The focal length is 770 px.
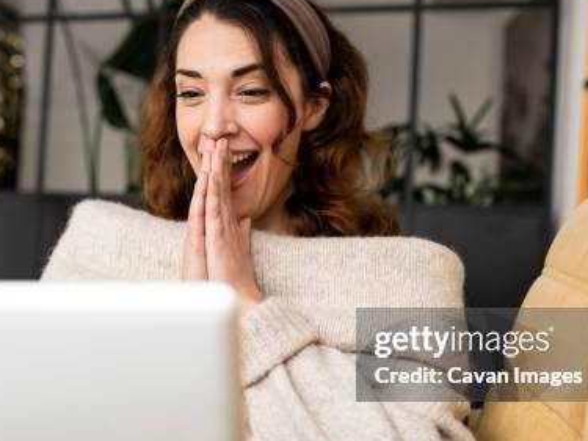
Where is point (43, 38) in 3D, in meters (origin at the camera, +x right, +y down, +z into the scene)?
(-2.22, -1.61, 6.82)

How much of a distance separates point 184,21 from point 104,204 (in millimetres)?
301

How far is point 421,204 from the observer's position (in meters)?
3.77

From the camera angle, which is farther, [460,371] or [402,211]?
[402,211]

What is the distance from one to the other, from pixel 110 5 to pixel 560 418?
21.6 ft

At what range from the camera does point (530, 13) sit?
230 inches

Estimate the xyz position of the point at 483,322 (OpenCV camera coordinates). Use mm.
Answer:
(235, 126, 958)

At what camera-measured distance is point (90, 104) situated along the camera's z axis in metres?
6.72

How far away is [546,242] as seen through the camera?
3.57 metres

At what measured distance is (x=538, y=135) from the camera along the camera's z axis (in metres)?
5.64

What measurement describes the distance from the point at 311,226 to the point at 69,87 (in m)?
6.05

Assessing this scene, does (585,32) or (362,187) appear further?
(585,32)

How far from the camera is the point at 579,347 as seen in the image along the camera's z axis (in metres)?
0.71

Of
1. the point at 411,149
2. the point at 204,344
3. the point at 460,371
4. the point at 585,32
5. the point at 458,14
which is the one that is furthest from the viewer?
the point at 458,14

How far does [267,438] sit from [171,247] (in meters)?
0.35

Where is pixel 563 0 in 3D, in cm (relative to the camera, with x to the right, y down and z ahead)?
(128, -104, 373)

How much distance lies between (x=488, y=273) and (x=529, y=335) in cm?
284

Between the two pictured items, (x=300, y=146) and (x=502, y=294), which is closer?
(x=300, y=146)

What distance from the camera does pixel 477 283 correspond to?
364 cm

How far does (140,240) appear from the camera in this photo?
1041 millimetres

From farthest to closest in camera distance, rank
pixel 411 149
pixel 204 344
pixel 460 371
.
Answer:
1. pixel 411 149
2. pixel 460 371
3. pixel 204 344

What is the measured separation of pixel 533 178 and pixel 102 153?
12.8 feet

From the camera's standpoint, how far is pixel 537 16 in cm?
578
